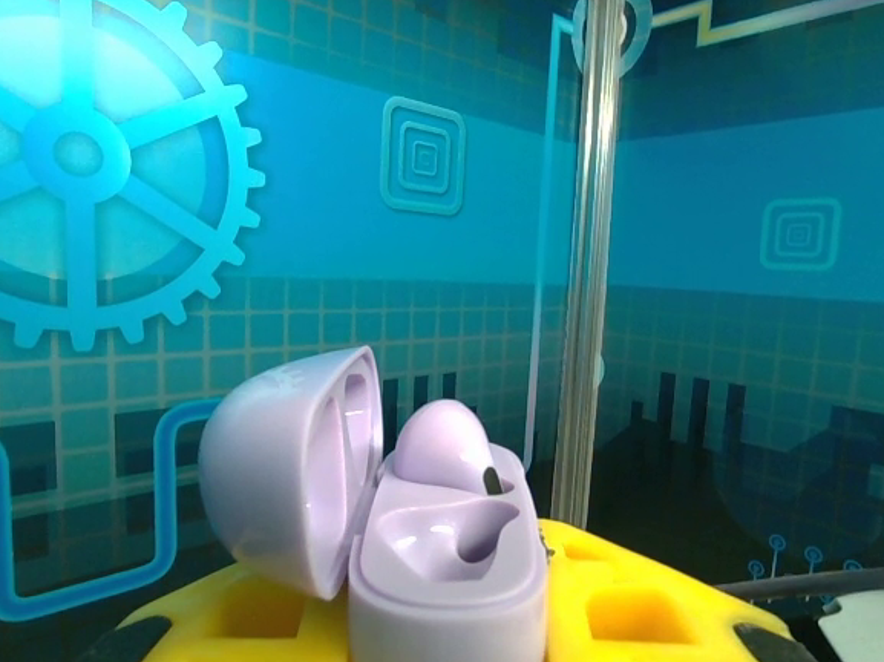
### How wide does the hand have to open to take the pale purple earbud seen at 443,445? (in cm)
1.2

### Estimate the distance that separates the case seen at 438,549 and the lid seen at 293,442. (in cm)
2.0

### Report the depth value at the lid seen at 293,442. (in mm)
58

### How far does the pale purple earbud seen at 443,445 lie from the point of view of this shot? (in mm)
78

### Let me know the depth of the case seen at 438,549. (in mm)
64

